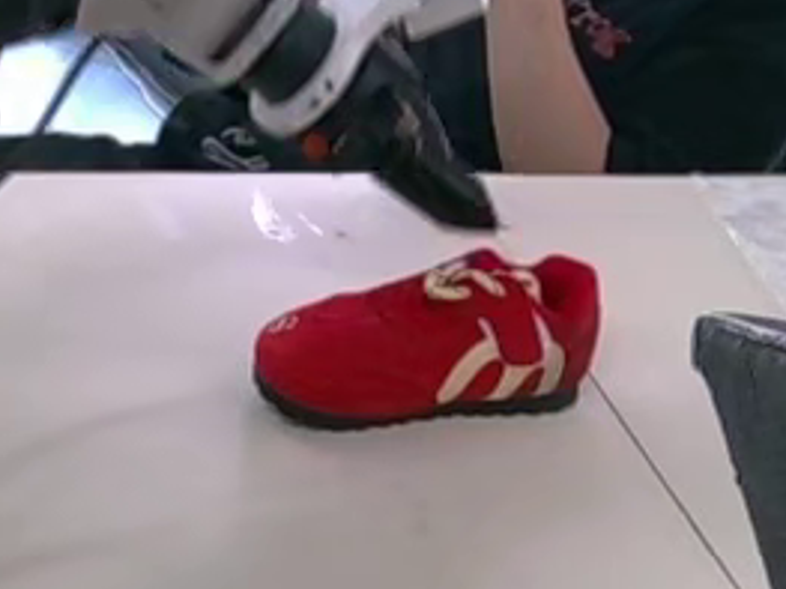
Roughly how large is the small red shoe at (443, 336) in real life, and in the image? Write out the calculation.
True size: about 16.2 cm
Edges: (256, 353), (598, 323)
Size in pixels = sqrt((598 - 256)^2 + (353 - 323)^2) = 343 px
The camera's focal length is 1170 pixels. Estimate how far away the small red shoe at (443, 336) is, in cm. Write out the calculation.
Depth = focal length * true size / size in pixels = 1170 * 16.2 / 343 = 55.3 cm
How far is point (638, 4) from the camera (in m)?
1.02
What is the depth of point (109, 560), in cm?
46.0
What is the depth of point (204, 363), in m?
0.57
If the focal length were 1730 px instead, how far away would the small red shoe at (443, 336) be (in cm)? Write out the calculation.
Depth = focal length * true size / size in pixels = 1730 * 16.2 / 343 = 81.7 cm
